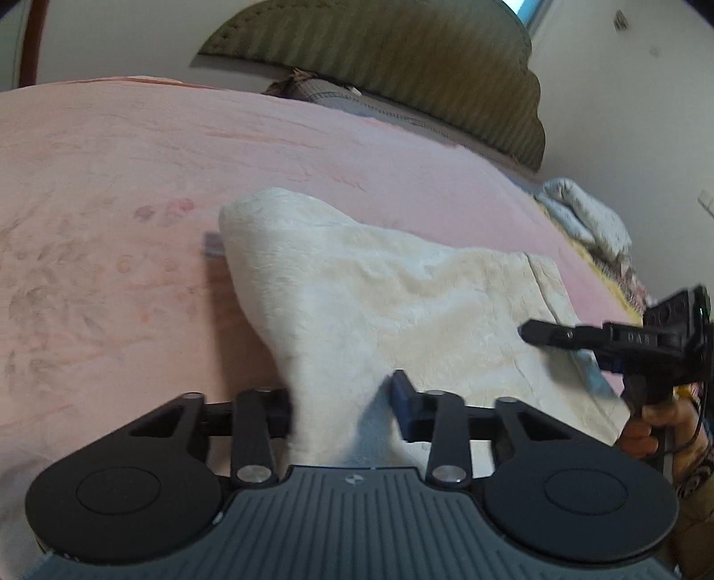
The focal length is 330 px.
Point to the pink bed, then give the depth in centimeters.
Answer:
(111, 201), 18.2 centimeters

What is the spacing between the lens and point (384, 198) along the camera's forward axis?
357 millimetres

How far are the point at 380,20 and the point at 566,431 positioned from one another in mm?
1434

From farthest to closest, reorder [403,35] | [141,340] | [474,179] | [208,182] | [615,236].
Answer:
[403,35] → [615,236] → [474,179] → [208,182] → [141,340]

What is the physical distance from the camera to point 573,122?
1.62m

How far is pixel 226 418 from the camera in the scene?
91 mm

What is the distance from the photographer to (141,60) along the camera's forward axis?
77.1cm

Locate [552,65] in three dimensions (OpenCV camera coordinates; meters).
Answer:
(1.140, -1.388, 1.353)

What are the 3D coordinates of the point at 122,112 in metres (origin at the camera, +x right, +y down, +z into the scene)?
(-0.276, -0.220, 0.271)

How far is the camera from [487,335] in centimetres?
21.0

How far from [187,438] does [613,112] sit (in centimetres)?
239.6

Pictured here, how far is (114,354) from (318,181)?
25.8cm

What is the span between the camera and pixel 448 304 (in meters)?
0.20

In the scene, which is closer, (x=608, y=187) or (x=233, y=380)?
(x=233, y=380)

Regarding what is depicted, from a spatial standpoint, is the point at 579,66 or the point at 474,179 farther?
the point at 579,66

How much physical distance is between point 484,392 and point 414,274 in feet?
0.27

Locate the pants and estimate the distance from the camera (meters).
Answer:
(401, 312), 0.180 meters

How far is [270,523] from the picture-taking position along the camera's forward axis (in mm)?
47

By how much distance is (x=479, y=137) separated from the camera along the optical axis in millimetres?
1546

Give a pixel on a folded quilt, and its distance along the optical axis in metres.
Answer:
[584, 214], 0.857 metres
